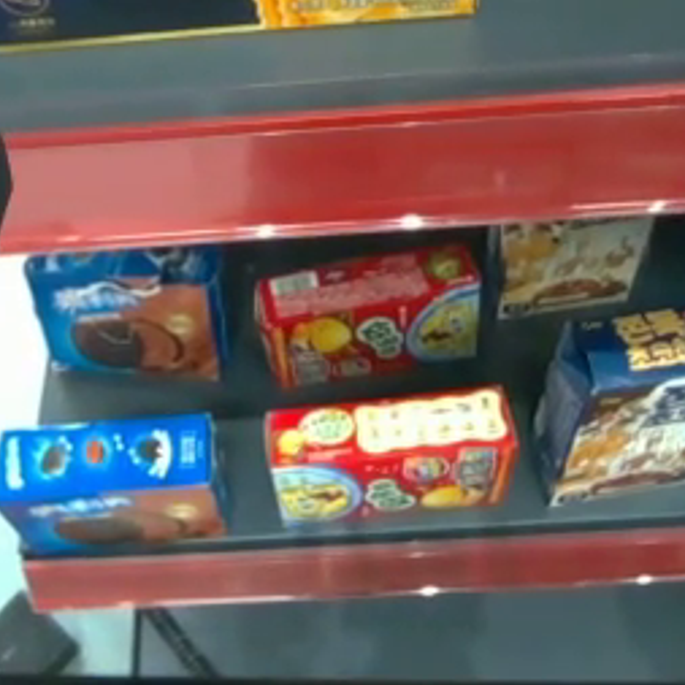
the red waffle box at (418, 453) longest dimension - 139 mm
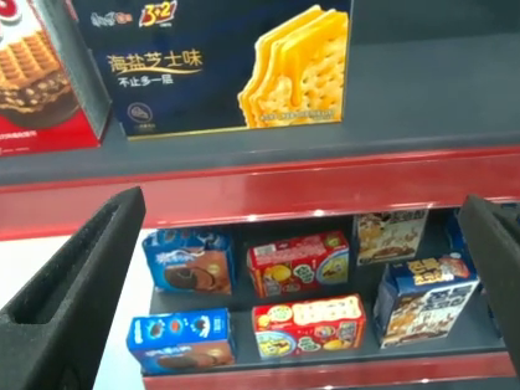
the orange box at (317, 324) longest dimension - 139 mm
